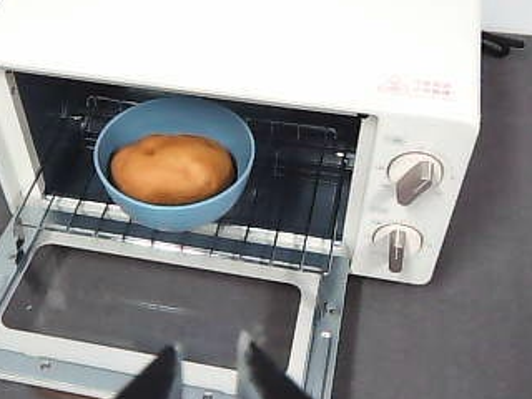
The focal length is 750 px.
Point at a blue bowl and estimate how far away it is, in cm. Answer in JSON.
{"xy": [165, 115], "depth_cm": 58.7}
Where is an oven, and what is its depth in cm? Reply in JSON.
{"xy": [122, 15], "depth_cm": 54.9}
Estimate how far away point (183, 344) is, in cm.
60.3
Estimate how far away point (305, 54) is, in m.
0.519
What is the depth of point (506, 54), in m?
0.849
